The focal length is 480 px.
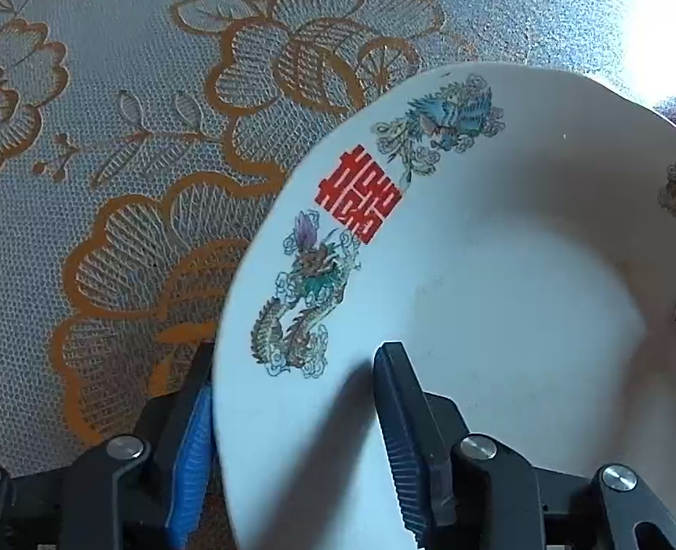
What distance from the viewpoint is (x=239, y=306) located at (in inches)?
4.13

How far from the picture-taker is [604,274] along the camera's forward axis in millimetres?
152

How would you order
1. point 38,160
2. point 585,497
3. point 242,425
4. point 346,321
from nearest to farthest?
1. point 585,497
2. point 242,425
3. point 346,321
4. point 38,160

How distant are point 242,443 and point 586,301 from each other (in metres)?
0.120

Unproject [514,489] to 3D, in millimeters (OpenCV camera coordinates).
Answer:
(30, 37, 73)

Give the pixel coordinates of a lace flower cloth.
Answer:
(68,73)

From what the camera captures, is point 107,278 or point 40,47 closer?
point 107,278

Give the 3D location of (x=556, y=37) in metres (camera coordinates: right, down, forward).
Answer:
(0.107, -0.110, 0.193)

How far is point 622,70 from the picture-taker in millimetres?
194

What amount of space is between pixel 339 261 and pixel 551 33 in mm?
167

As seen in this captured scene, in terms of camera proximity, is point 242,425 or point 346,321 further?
point 346,321

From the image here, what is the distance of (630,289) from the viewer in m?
0.152

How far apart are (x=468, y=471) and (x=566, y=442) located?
0.264 ft

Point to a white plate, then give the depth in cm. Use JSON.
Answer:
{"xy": [507, 308], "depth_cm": 14.5}

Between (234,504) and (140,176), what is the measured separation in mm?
109

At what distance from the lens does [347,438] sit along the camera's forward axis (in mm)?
120

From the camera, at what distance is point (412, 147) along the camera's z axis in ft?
0.422

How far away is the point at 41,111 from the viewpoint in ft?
0.497

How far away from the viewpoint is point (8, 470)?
0.117 metres
